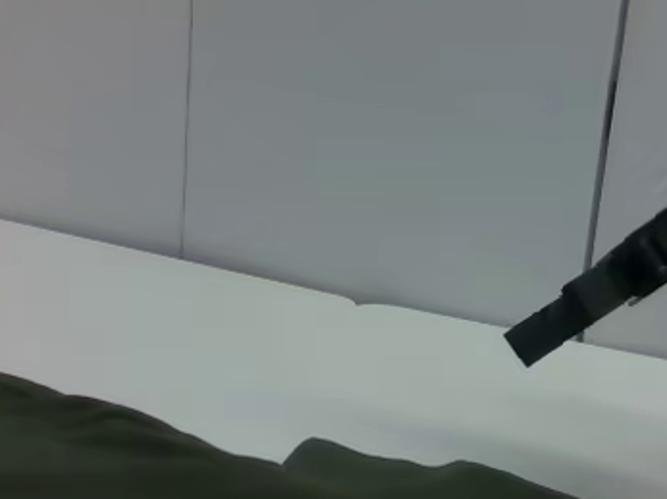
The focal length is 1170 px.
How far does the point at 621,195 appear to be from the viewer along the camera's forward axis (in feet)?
2.816

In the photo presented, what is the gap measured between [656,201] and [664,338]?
100 millimetres

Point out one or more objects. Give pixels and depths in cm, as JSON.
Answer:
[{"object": "grey panelled wall", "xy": [280, 49], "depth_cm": 96.7}]

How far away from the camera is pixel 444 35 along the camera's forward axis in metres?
0.900

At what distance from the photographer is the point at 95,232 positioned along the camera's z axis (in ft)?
3.565

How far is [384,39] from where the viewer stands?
0.923 metres

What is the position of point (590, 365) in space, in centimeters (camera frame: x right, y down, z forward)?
(18.1, 8.2, 83.1)

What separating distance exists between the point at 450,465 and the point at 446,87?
0.373 meters

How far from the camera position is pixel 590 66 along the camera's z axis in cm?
85.4

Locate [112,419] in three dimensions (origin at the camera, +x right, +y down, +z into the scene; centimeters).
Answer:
(-12.2, 9.4, 64.4)

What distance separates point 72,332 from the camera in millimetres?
814

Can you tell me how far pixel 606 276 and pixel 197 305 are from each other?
1.443ft

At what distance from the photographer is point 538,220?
88.9 centimetres

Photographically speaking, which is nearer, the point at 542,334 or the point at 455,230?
the point at 542,334

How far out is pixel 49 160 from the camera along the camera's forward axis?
1096 millimetres

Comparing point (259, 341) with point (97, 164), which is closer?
point (259, 341)

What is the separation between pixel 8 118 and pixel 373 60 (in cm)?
38.2

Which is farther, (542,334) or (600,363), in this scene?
(600,363)
